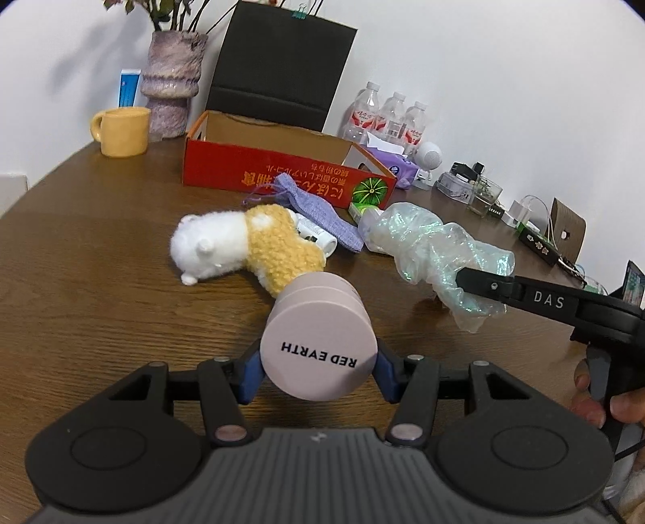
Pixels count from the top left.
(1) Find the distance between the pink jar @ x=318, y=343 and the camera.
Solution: 4.8 inches
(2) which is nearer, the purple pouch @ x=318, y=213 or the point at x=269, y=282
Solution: the point at x=269, y=282
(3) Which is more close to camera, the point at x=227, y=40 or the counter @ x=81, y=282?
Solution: the counter @ x=81, y=282
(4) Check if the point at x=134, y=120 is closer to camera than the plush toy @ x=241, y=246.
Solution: no
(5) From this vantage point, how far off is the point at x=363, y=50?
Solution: 23.1 inches
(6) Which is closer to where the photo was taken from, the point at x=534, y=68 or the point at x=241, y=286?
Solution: the point at x=241, y=286
